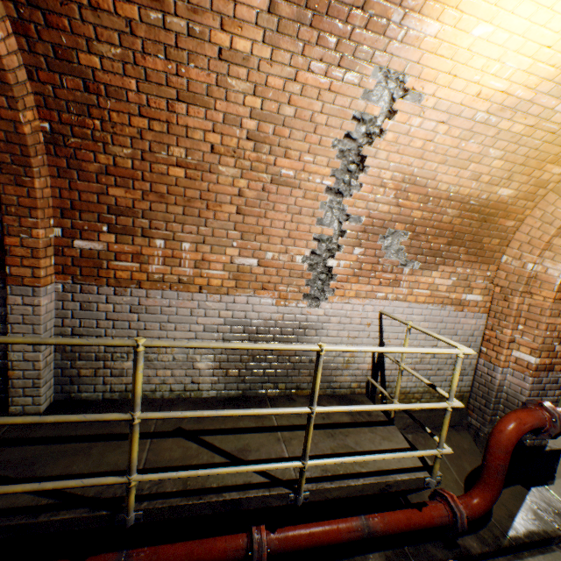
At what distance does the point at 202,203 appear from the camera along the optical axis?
9.64 feet

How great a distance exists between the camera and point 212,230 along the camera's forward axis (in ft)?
10.0

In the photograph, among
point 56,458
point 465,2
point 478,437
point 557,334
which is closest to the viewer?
point 465,2

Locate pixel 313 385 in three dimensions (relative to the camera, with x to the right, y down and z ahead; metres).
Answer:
(0.25, 0.80, 2.14)

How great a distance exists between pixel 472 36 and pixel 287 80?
142 centimetres

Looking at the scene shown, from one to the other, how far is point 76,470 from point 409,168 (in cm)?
418

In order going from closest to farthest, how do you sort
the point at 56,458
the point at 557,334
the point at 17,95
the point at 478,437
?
the point at 17,95, the point at 56,458, the point at 557,334, the point at 478,437

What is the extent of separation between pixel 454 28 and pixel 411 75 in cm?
37

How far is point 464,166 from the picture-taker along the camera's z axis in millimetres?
3170

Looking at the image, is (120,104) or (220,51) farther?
(120,104)

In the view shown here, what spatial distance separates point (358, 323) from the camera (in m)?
3.76

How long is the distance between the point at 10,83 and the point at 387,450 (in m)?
4.47

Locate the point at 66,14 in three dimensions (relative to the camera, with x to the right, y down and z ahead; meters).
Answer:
(-1.47, -1.83, 1.92)

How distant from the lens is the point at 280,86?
2.38 meters

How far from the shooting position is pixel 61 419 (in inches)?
68.1

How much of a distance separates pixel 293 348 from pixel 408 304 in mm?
2513

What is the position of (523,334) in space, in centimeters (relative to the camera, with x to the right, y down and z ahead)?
(336, 75, 388)

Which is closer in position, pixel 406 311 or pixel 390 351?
pixel 390 351

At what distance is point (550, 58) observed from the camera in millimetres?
2268

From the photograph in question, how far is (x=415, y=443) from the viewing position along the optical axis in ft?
13.0

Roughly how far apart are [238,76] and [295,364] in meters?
3.11

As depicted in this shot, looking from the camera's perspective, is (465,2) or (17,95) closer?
(465,2)

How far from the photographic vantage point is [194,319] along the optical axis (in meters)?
3.22
